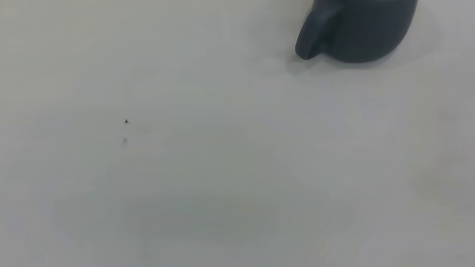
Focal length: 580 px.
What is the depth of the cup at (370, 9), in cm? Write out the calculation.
Actual size: about 9.5 cm
Endpoints: (311, 9), (415, 9)
Size in the image = 415 - 311 = 104 px
Depth = focal length * actual size / size in the image = 580 * 9.5 / 104 = 53.0 cm
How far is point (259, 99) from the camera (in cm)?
56.7
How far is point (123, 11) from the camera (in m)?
0.618
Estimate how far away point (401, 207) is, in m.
0.514
